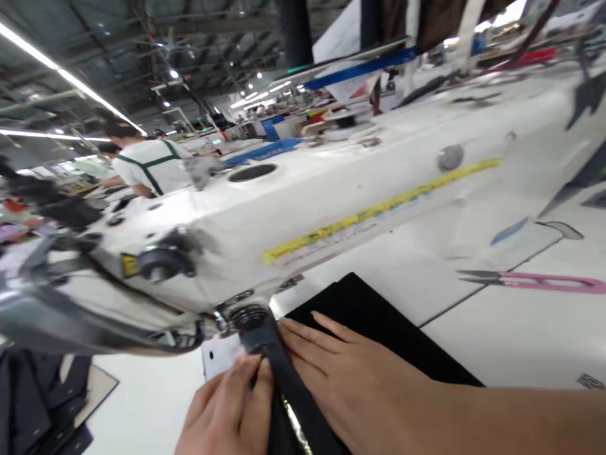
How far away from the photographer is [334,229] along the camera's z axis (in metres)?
0.117

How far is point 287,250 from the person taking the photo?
0.110 meters

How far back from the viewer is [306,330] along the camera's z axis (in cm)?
20.7

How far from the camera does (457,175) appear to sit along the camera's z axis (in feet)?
0.447

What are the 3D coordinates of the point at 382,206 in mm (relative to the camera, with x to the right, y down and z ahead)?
(47, -17, 124)

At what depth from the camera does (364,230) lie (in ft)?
0.427

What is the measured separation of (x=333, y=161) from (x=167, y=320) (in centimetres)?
14.5

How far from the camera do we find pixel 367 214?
4.81 inches

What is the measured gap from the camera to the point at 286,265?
0.117m

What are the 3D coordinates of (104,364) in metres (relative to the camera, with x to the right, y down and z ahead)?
(-0.265, 0.244, 0.236)

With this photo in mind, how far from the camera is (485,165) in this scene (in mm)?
145

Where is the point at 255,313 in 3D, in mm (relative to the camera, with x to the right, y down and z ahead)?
(-32, 76, 129)

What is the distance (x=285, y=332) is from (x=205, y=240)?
190mm

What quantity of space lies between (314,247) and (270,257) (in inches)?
1.11

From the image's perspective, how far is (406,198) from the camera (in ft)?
0.424
